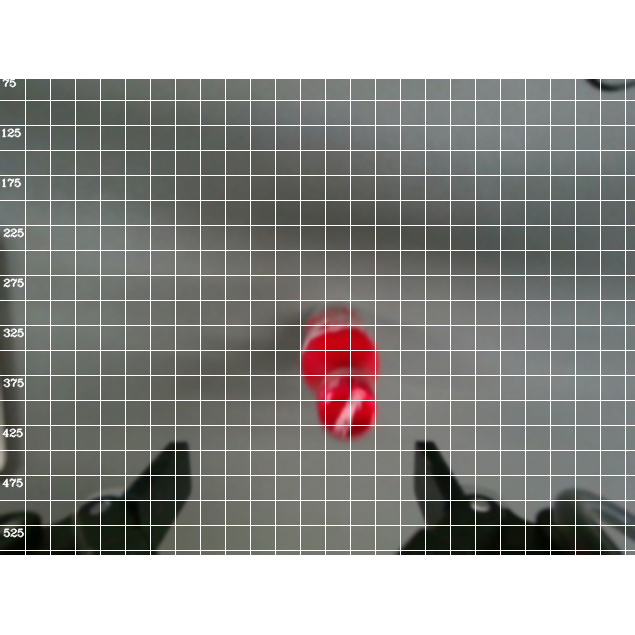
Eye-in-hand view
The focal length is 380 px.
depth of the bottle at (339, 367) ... 0.204 meters
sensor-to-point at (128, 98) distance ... 0.306 meters
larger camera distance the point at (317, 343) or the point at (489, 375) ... the point at (489, 375)
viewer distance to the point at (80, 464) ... 0.357 meters
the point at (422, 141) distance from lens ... 0.313 meters
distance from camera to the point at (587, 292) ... 0.337 meters
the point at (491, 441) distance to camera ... 0.357 meters
